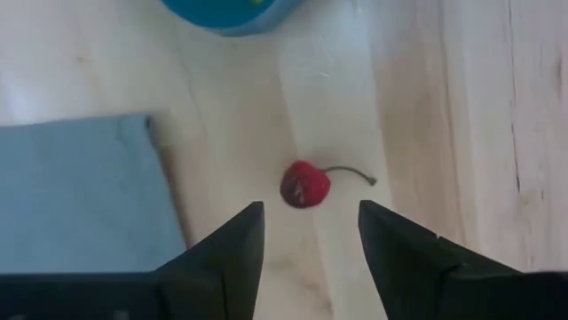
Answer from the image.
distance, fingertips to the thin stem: 5.0 cm
